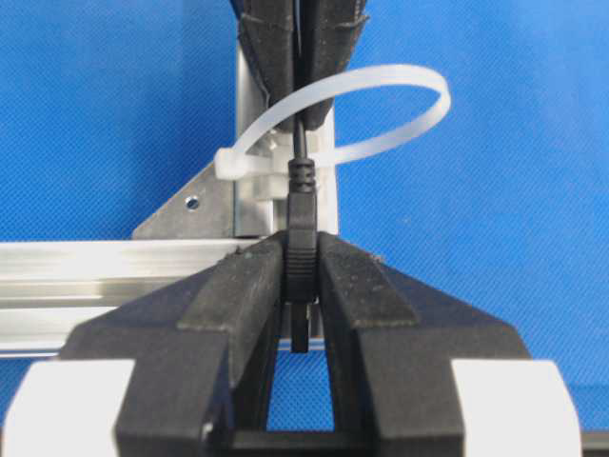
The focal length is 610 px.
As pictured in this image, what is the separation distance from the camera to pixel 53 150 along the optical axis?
198 mm

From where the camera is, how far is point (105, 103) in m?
0.204

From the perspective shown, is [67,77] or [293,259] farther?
[67,77]

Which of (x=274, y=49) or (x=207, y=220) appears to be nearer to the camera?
(x=274, y=49)

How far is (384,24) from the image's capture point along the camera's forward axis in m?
0.218

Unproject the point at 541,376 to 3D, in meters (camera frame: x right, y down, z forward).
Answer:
(0.028, 0.017, 0.067)

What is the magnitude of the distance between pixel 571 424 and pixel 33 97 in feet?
0.633

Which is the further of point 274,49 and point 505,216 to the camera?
point 505,216

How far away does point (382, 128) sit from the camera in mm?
206

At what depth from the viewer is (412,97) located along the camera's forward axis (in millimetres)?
210

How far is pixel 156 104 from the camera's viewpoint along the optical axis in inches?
8.05

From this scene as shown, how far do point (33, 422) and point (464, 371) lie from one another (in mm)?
47

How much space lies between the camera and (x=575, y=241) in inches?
7.75

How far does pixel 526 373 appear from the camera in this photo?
6.8cm

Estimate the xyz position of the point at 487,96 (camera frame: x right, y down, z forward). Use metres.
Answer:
(0.068, -0.045, 0.212)

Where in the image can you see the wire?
(301,205)

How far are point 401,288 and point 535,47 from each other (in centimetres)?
16.0
